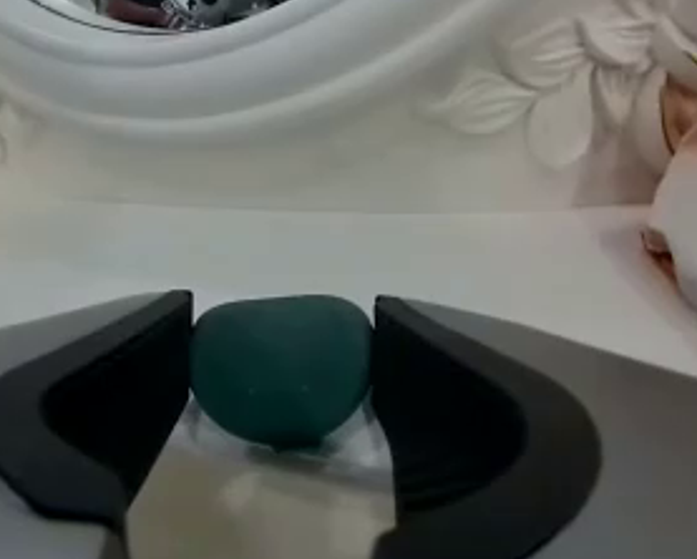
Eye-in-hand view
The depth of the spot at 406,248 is seven inches.
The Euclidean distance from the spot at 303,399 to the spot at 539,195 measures five inches.
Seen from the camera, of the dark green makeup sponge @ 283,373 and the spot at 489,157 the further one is the spot at 489,157.
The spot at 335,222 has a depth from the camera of seven inches.
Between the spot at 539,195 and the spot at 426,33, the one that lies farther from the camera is the spot at 539,195.
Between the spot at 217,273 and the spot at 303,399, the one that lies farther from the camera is the spot at 217,273.
